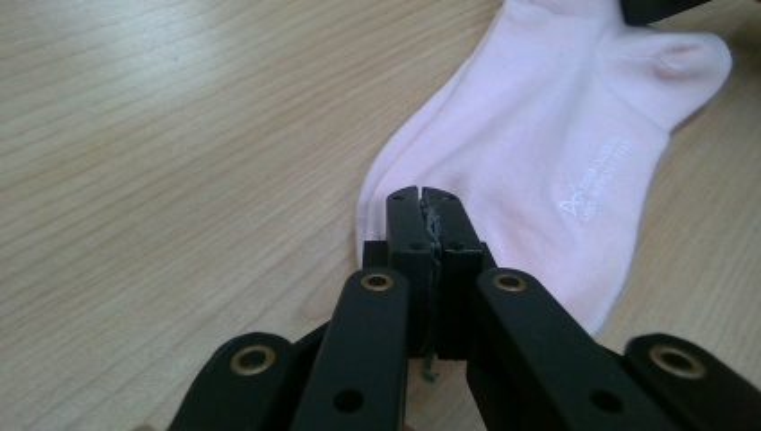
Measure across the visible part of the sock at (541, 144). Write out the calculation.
Physical size: about 7.9 cm
Edge pixels: (438, 93), (645, 196)
Apparent size = sqrt((645 - 438)^2 + (196 - 93)^2) = 231 px
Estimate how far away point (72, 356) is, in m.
0.087
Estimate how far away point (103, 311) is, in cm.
9.3
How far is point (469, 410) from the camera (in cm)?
9.6
